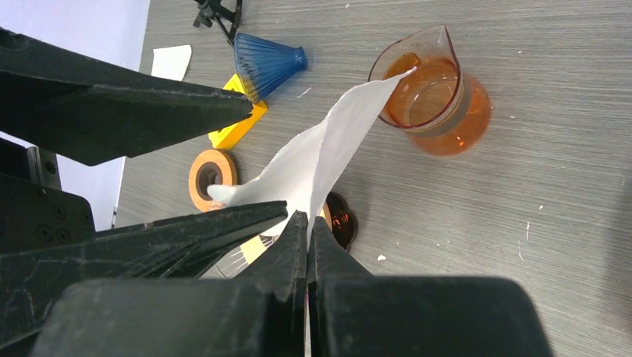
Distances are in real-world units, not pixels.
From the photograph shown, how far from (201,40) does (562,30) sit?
52.0 cm

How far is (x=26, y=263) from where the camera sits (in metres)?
0.08

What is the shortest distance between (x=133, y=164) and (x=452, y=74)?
0.62 metres

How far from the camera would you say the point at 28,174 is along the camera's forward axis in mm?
133

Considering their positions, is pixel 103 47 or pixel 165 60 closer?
pixel 165 60

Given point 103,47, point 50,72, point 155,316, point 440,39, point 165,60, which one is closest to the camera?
point 155,316

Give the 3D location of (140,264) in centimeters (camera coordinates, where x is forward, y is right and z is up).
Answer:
(9.3, -4.9, -2.4)

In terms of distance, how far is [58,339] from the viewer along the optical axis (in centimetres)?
3.0

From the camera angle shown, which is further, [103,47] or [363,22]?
[103,47]

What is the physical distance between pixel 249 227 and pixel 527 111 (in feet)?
1.04

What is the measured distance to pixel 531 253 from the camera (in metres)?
0.32

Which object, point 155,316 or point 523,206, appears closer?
point 155,316

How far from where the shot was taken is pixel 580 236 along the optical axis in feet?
0.98

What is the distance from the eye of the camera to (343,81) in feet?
1.43

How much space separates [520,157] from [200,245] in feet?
1.06

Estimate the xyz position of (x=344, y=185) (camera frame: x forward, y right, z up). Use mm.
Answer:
(428, 36, -9)

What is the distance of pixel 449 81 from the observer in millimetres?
363

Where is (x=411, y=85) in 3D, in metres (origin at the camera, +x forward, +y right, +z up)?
(0.342, 0.097, 0.094)

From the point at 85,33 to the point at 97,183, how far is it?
12.05 inches

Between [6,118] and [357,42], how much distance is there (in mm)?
387

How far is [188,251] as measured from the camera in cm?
11.0

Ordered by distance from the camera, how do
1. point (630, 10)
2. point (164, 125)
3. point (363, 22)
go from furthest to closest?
1. point (363, 22)
2. point (630, 10)
3. point (164, 125)

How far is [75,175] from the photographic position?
0.69 meters
